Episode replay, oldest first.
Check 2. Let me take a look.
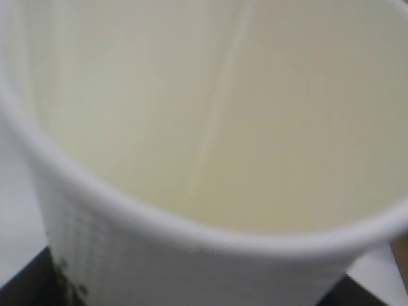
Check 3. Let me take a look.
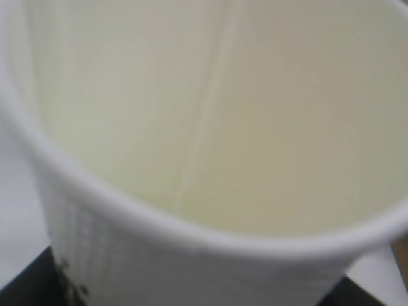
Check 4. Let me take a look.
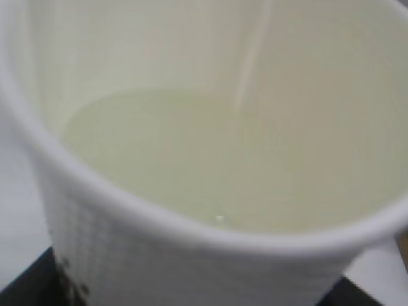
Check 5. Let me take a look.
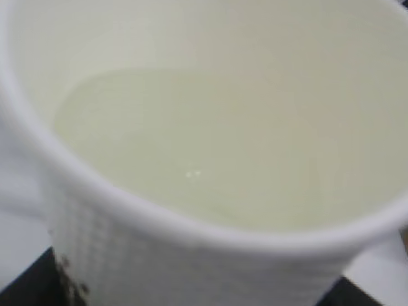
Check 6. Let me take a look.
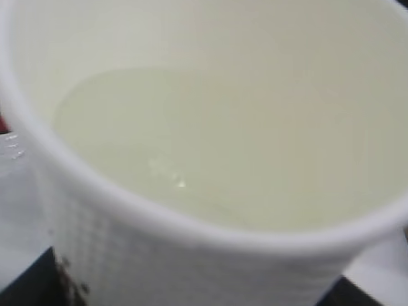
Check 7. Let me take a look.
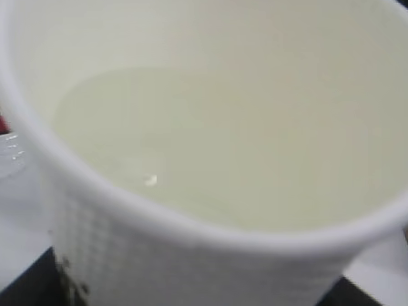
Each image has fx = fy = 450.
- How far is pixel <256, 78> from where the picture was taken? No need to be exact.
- 11 centimeters
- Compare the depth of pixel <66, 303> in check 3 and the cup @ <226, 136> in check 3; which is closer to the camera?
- Pixel <66, 303> in check 3
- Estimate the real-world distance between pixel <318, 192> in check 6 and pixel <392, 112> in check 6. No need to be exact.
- 3 centimeters
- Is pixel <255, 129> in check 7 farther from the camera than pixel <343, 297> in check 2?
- Yes
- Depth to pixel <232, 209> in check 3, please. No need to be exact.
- 14 centimeters
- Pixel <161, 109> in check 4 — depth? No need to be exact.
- 12 centimeters
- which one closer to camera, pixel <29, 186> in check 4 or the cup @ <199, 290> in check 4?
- The cup @ <199, 290> in check 4
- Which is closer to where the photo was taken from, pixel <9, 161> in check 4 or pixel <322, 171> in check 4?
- Pixel <322, 171> in check 4
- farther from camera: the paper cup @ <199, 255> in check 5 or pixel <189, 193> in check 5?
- Pixel <189, 193> in check 5
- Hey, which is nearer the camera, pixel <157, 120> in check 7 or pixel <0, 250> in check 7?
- Pixel <157, 120> in check 7
